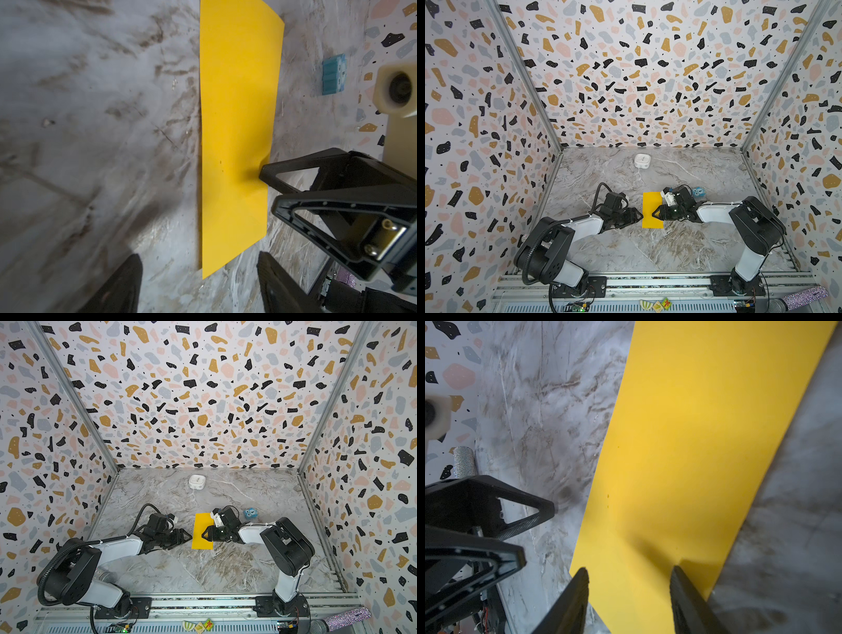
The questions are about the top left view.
Compared with the jaws, is the small ribbed blue cube located at <333, 75> on the left or the right?
A) right
B) left
A
how far left or right do the fingers have to go to be in line with the paper located at <238, 108>
A) 3.3 cm to the left
B) 3.3 cm to the right
B
Up-down offset from the TCP line to the small ribbed blue cube located at <333, 75>, per the wrist camera?
A) 8.2 cm down
B) 8.2 cm up
B
What's the camera depth reading for the paper located at <238, 108>?
A) 7.4 cm
B) 1.9 cm
C) 3.8 cm
D) 14.6 cm
D
